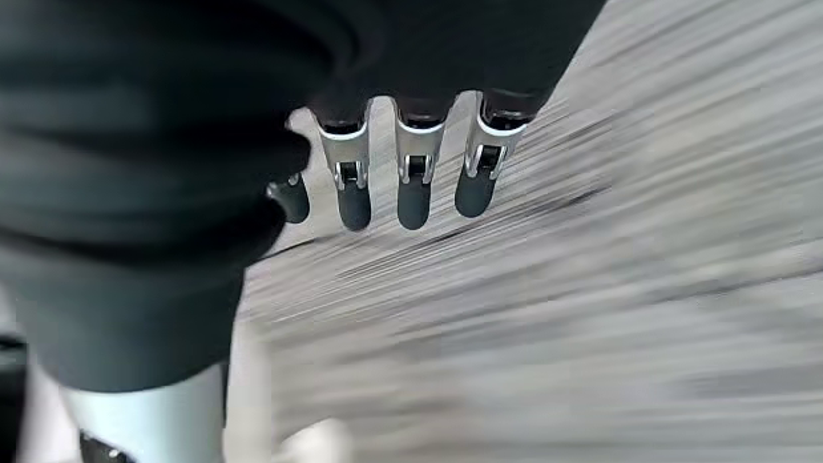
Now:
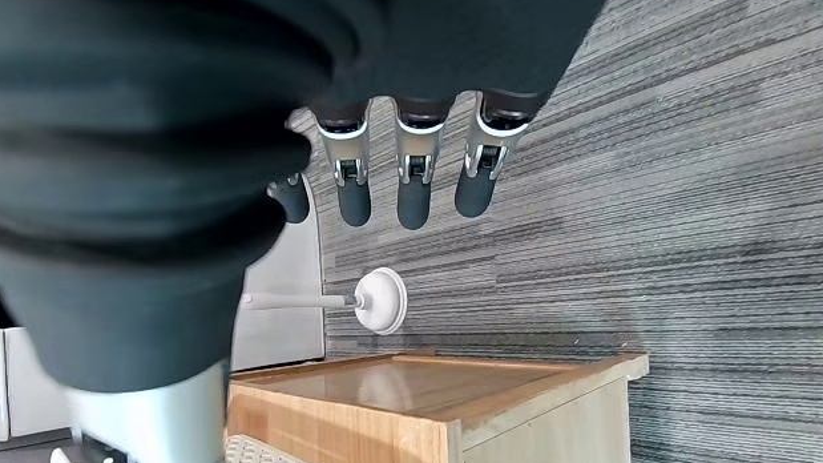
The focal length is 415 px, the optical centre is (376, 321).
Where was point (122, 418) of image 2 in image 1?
on the gripper
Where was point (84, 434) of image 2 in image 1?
on the gripper
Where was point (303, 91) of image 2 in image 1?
on the gripper
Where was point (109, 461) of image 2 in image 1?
on the gripper
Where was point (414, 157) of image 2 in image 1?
on the gripper
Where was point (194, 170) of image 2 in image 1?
on the gripper
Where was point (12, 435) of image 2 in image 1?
out of view
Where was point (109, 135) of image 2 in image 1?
on the gripper
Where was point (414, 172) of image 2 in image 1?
on the gripper
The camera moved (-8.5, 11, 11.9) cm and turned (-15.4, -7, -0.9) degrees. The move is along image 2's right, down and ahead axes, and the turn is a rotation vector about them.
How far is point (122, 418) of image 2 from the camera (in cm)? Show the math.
Same point in image 1: it moves with the camera, so can't triangulate
Depth ≈ 8.4 cm
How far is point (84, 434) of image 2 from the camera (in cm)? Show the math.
Same point in image 1: it moves with the camera, so can't triangulate
Depth ≈ 9.0 cm
